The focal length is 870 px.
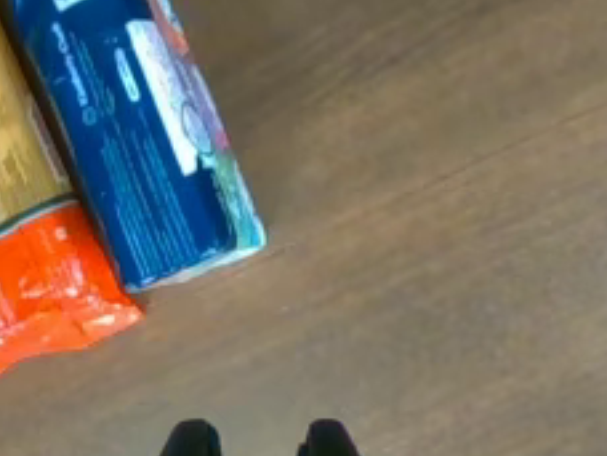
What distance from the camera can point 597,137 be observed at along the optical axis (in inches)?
16.07

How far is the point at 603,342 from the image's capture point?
411mm

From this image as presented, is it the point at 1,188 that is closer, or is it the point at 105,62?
the point at 105,62

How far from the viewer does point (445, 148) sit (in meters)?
0.422

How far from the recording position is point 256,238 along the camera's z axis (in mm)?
426

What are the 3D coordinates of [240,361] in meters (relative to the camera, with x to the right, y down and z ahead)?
(-0.032, 0.067, 0.446)

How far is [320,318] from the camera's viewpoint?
1.434 feet

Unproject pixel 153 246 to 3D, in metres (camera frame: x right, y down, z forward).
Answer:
(-0.065, 0.007, 0.375)

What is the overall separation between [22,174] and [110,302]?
0.079m

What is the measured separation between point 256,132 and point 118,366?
14.3 cm

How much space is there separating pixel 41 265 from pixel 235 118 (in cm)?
12.2

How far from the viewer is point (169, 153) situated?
0.373 meters

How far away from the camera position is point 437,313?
1.396 ft

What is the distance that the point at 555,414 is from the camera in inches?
16.37

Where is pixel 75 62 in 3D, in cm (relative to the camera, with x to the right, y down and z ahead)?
(-10.2, -7.4, 38.3)

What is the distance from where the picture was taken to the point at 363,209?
0.431 metres

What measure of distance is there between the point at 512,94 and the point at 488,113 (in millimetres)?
14

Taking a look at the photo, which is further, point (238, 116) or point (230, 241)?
point (238, 116)

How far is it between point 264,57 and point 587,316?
0.202 meters

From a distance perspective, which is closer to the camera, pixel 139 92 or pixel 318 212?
pixel 139 92

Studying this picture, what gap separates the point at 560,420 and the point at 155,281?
7.88 inches
